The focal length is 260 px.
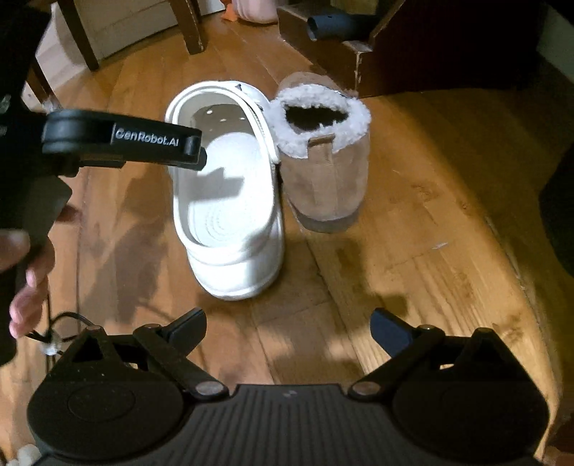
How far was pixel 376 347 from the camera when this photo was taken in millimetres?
193

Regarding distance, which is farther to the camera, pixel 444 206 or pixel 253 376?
pixel 444 206

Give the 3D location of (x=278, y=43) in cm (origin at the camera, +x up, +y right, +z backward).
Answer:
(43.7, -2.0, -45.2)

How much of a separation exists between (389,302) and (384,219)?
79 millimetres

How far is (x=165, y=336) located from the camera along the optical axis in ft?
0.283

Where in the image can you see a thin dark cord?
[53,329]

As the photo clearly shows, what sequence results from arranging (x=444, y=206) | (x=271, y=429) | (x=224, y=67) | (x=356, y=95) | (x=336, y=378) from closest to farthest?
1. (x=271, y=429)
2. (x=336, y=378)
3. (x=444, y=206)
4. (x=356, y=95)
5. (x=224, y=67)

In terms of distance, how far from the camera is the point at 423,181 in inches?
10.01

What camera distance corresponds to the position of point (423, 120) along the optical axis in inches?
11.84

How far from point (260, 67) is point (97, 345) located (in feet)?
1.589

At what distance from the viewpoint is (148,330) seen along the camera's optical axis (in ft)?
0.271

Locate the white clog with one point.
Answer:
(229, 200)

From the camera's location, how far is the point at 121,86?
18.41 inches

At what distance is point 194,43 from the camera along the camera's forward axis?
46.3cm

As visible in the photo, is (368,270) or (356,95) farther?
(356,95)

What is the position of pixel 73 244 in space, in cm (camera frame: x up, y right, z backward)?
(0.6, -27.5, -26.5)

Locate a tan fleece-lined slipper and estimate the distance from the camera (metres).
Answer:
[323,157], 0.185 metres

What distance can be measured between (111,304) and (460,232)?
353mm

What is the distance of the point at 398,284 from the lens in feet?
0.694

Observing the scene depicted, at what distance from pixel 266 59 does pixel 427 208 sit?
0.401m
